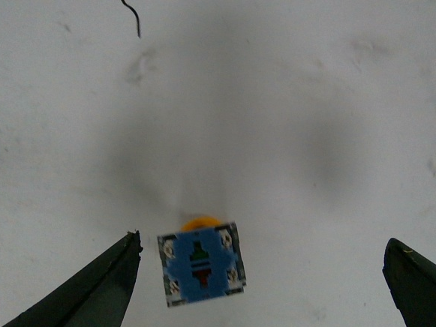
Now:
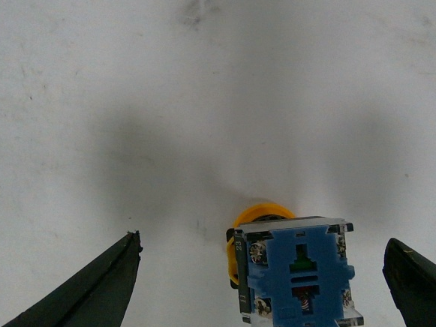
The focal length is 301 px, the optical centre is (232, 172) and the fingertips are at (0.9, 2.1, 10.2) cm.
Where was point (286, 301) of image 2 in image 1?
[188, 280]
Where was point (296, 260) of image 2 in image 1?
[193, 252]
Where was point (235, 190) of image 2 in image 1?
[177, 209]
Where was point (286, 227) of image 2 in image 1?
[189, 230]
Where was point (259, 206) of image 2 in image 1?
[196, 220]
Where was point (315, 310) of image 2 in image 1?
[209, 285]
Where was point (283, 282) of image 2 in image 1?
[185, 268]
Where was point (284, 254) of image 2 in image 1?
[185, 249]
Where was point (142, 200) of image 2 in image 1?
[103, 224]
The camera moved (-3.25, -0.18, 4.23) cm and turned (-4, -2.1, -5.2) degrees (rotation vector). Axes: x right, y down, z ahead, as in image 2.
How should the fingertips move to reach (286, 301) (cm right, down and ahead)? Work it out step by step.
In image 1: (188, 280)
Lens distortion: small
Corrected for the turn = (188, 280) rotated by (4, 2.1, 5.2) degrees = (192, 253)
Parallax in x = 192 - 286 = -94 px
Pixels from centre = 192 - 232 = -40 px
Depth = (focal length * move right - pixels from centre * move ahead) / parallax = (301 * (-3.25) - (-40) * 4.23) / (-94) = (-978.25 - (-169.2)) / (-94) = -809.05 / (-94) = 8.6 cm
Right of the camera = (x - centre x) * depth / focal length = (286 - 232) * 8.6 / 301 = 1.5 cm
Down from the camera = (y - centre y) * depth / focal length = (301 - 172) * 8.6 / 301 = 3.7 cm
Offset = (right, down, depth) - fingertips = (1.5, 3.7, 8.6) - (0.9, 2.1, 10.2) = (0.6, 1.6, -1.6) cm
Would the fingertips close on that exact spot? yes
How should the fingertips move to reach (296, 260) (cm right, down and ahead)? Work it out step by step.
In image 1: (193, 252)
Lens distortion: small
Corrected for the turn = (193, 252) rotated by (4, 2.1, 5.2) degrees = (199, 226)
Parallax in x = 199 - 296 = -97 px
Pixels from centre = 199 - 232 = -33 px
Depth = (focal length * move right - pixels from centre * move ahead) / parallax = (301 * (-3.25) - (-33) * 4.23) / (-97) = (-978.25 - (-139.59)) / (-97) = -838.66 / (-97) = 8.6 cm
Right of the camera = (x - centre x) * depth / focal length = (296 - 232) * 8.6 / 301 = 1.8 cm
Down from the camera = (y - centre y) * depth / focal length = (260 - 172) * 8.6 / 301 = 2.5 cm
Offset = (right, down, depth) - fingertips = (1.8, 2.5, 8.6) - (0.9, 2.1, 10.2) = (0.9, 0.4, -1.6) cm
Would the fingertips close on that exact spot? yes
